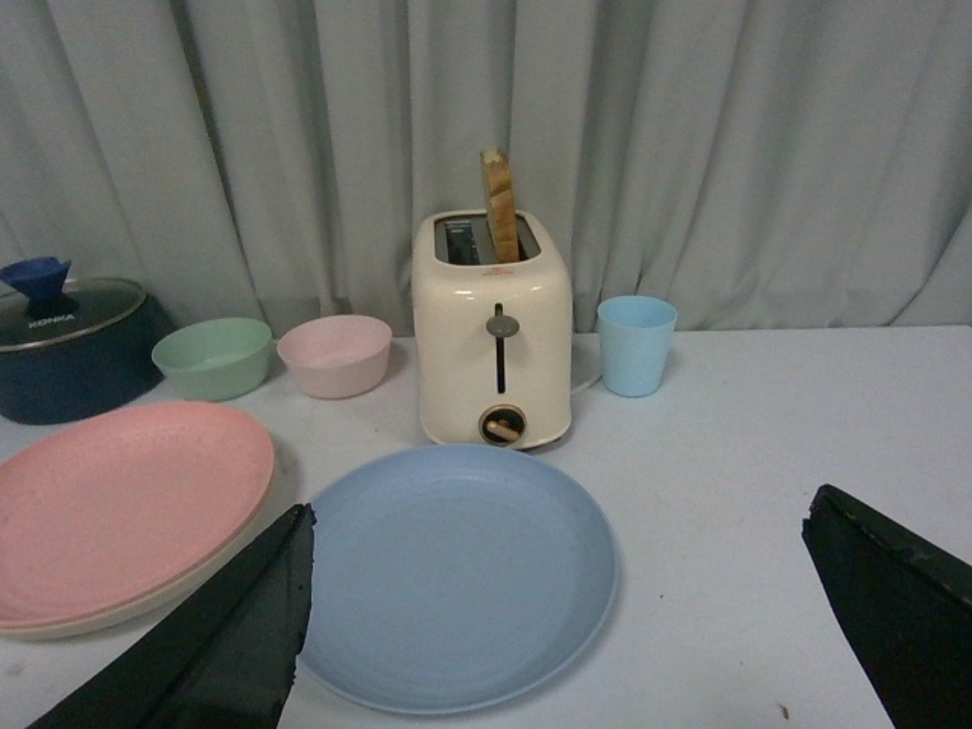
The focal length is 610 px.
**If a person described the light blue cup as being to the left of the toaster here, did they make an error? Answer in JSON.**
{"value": "yes"}

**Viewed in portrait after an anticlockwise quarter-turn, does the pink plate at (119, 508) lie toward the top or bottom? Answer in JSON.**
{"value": "bottom"}

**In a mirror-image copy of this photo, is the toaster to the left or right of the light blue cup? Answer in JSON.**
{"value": "right"}

